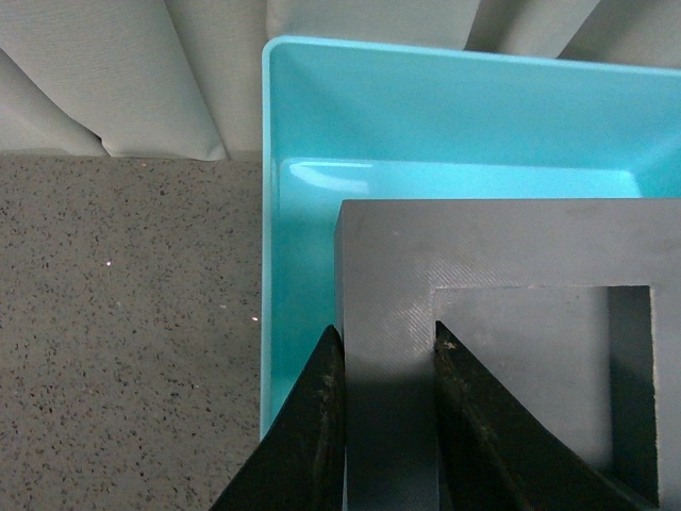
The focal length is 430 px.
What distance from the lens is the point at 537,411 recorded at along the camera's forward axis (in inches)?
4.06

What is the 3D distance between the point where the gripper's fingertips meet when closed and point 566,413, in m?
0.049

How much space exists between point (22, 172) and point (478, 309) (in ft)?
1.024

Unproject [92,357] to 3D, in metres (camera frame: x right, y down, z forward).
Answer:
(-0.145, 0.056, 0.247)

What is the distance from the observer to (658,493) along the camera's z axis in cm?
9.5

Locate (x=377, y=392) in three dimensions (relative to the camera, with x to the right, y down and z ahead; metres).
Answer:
(0.008, 0.027, 0.088)

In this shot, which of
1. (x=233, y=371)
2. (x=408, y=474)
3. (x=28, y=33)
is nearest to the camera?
(x=408, y=474)

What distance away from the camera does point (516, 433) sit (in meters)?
0.066

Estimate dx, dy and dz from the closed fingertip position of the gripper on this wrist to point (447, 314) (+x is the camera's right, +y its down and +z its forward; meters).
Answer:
(0.016, -0.006, 0.000)

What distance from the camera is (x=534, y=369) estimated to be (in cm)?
10.4

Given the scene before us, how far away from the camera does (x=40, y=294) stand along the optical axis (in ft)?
0.837

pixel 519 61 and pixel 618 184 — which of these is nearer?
pixel 519 61

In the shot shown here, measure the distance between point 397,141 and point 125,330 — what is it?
0.215m

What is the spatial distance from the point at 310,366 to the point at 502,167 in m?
0.304

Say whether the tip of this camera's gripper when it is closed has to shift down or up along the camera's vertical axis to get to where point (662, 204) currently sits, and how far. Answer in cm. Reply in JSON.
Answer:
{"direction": "up", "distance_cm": 3.2}

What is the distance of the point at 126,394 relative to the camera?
24.3cm

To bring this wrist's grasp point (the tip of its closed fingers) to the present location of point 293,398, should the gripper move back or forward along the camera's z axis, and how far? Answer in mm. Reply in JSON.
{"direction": "back", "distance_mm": 27}

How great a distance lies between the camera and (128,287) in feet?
0.869

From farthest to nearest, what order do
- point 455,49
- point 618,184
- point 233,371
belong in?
point 618,184
point 233,371
point 455,49

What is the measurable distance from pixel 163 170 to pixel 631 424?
29.4 cm

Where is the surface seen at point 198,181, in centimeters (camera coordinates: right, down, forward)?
(-9.9, -5.7, 29.9)

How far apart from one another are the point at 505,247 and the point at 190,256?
22.8 cm

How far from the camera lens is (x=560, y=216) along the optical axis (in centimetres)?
9.5

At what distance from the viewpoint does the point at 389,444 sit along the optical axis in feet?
0.285

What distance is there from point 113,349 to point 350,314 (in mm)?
216

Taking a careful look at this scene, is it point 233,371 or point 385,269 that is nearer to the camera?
point 385,269

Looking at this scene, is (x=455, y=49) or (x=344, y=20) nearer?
(x=344, y=20)
